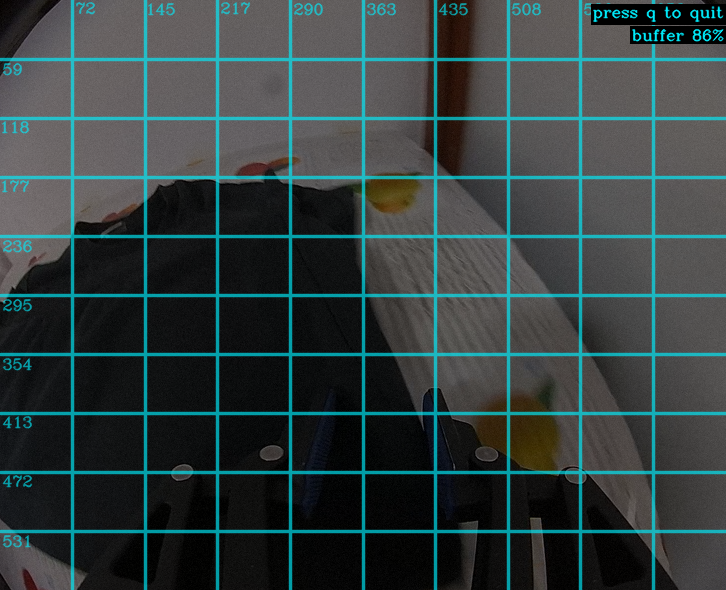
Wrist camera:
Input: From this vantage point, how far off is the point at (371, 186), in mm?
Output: 293 mm.
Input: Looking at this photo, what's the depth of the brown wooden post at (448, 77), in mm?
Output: 358 mm.
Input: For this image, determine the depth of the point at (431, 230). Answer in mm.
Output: 243 mm.
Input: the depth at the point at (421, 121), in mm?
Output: 437 mm.
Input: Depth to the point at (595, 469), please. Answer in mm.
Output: 112 mm.
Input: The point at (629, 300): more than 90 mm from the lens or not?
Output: Yes.
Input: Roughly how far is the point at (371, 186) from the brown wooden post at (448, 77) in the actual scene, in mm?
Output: 258 mm.
